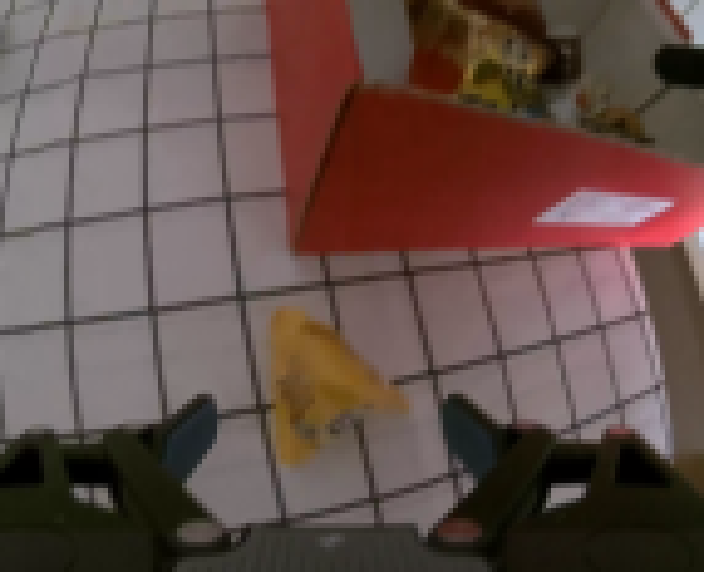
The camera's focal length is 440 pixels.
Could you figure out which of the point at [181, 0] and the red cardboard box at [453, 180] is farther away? point at [181, 0]
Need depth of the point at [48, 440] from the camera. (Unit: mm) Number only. 75
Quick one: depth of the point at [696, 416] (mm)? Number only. 1203
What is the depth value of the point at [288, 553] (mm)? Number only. 54
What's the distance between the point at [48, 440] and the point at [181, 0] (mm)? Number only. 280
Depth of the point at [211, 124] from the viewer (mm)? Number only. 209
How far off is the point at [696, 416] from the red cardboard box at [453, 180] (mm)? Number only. 1706
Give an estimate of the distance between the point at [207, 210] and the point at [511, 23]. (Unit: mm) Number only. 190
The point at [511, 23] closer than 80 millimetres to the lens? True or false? false
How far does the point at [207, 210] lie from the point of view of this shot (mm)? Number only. 194
